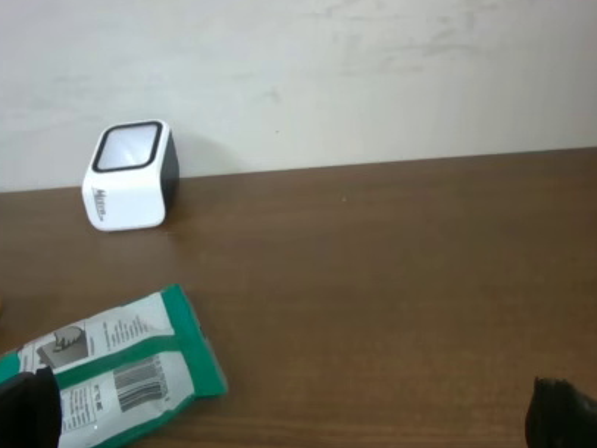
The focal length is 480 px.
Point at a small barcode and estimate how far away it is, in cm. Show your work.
Pixel: (140, 384)
Edges: (117, 391), (161, 376)
Span in pixels = √((161 − 117)² + (391 − 376)²) = 46 px
Actual span ≈ 3.0 cm
Distance from the camera = focal length × actual span / span in pixels = 480 × 3.0 / 46 = 31.3 cm
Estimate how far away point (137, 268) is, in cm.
46.6
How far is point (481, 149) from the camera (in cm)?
58.9
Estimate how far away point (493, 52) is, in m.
0.530
